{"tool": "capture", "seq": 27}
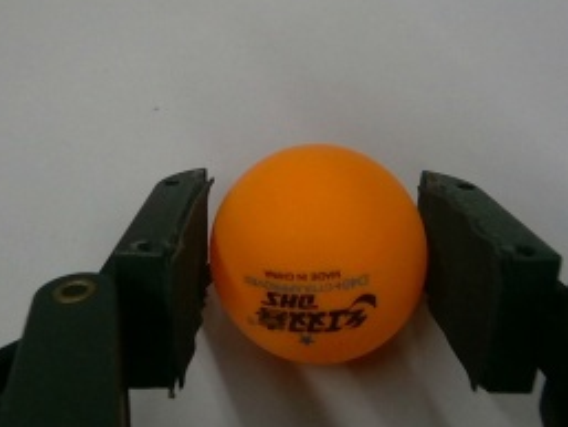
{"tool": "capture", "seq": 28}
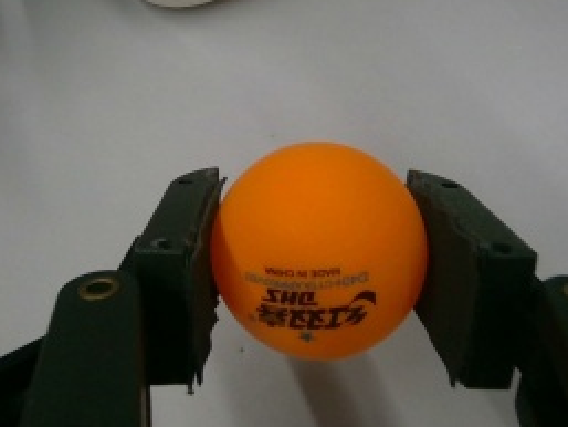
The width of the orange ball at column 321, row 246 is 31 millimeters.
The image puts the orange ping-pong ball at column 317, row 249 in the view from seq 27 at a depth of 63 millimeters.
